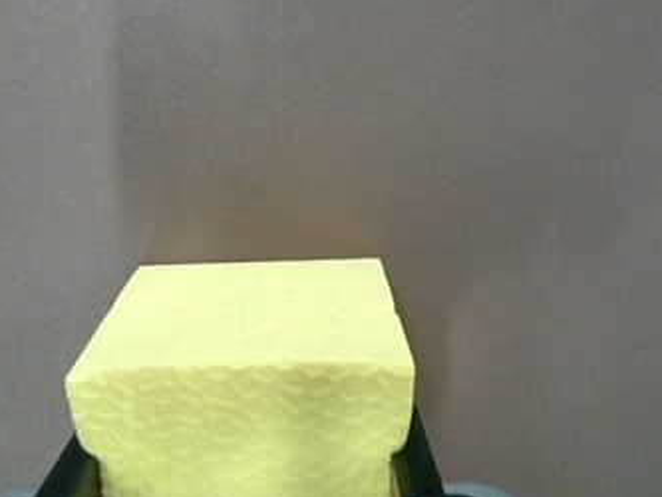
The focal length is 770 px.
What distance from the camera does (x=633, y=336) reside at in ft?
0.66

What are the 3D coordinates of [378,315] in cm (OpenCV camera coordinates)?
(0.9, 1.2, 14.8)

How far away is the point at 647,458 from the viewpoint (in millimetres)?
208

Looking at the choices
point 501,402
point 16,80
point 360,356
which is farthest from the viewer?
point 501,402

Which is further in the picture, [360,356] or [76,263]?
[76,263]

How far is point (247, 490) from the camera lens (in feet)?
0.44

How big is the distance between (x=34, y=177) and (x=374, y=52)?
8.9 centimetres

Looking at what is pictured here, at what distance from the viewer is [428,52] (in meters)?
0.18

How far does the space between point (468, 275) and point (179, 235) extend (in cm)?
7.2

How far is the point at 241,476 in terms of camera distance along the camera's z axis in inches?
5.22

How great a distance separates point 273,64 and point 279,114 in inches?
0.47

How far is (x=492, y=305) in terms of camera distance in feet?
0.65

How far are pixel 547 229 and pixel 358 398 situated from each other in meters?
0.09

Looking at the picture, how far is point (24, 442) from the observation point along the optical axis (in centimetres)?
20.1

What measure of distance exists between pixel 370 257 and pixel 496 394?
0.159ft

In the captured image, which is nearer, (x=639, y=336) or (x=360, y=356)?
(x=360, y=356)

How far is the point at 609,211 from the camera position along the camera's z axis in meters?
0.19

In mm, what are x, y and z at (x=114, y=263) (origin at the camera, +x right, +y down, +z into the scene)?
(-54, 3, 192)

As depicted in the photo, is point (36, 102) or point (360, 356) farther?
point (36, 102)

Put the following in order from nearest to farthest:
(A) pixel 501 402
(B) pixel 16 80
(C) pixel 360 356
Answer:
(C) pixel 360 356 → (B) pixel 16 80 → (A) pixel 501 402

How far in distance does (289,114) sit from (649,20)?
0.09 metres

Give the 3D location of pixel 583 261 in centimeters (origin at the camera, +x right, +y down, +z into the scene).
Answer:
(6.2, 0.3, 19.4)

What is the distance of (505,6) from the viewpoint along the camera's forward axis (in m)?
0.18
